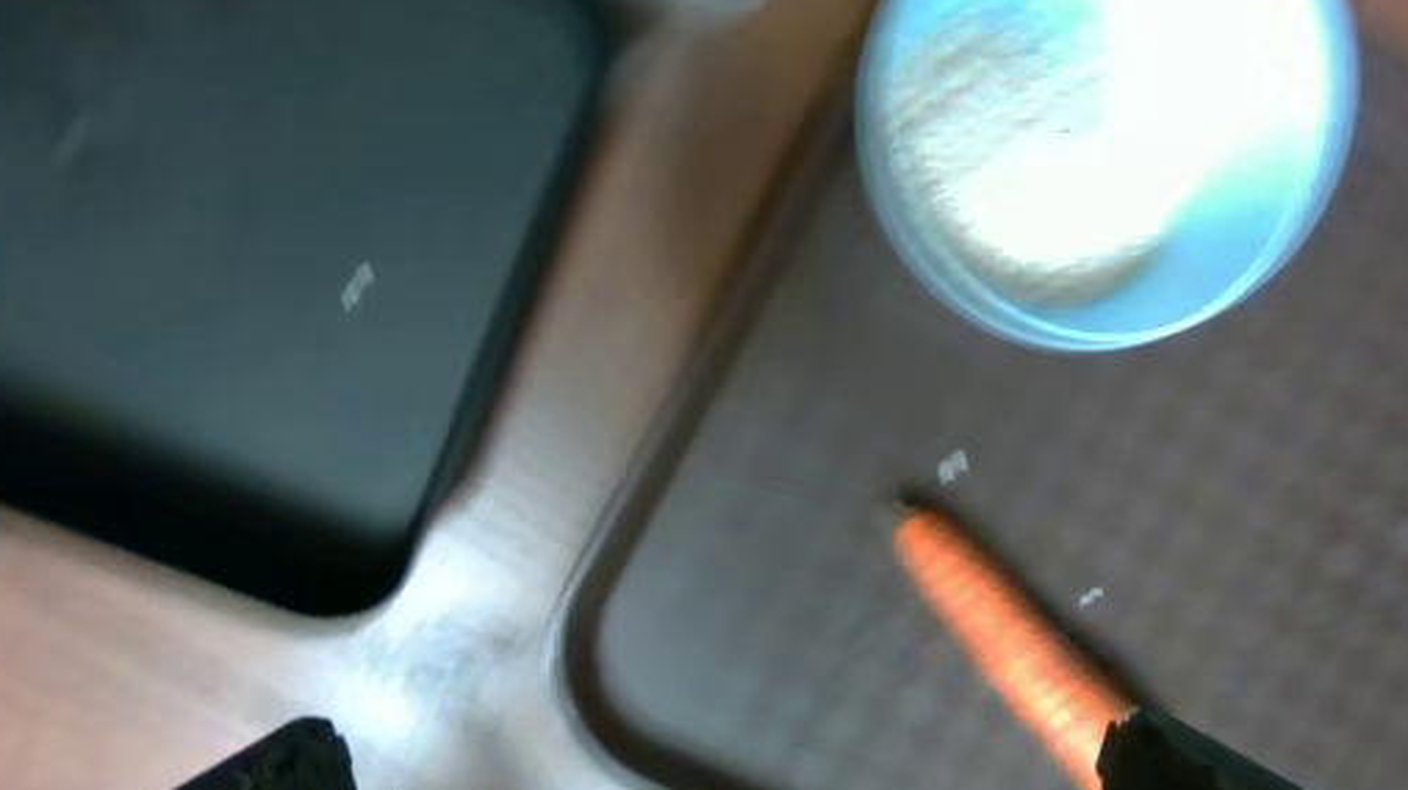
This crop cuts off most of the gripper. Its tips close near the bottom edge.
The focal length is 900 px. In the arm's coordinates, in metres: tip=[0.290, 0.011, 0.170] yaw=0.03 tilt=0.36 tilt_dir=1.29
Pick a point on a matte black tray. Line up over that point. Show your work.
Matte black tray: at (1290, 489)
Going straight down, the gripper lands at: (654, 489)
Offset right in the picture ≈ 0.204 m
Offset up in the picture ≈ -0.001 m
Picture right, in the arm's axes = (cos(yaw), sin(yaw)) = (cos(0.03), sin(0.03)) = (1.000, 0.030)
Picture up, in the arm's axes = (-sin(yaw), cos(yaw)) = (-0.030, 1.000)
Move = offset right × picture right + offset up × picture up = 0.204 × (1.000, 0.030) + (-0.001) × (-0.030, 1.000) = (0.204, 0.005) m
Target = tip + move = (0.290, 0.011) + (0.204, 0.005) = (0.494, 0.016) m
Distance to move = √(0.204² + 0.005²) = 0.204 m
Lined up before the move (within 0.02 m)? 0.204 ≥ 0.02, so no
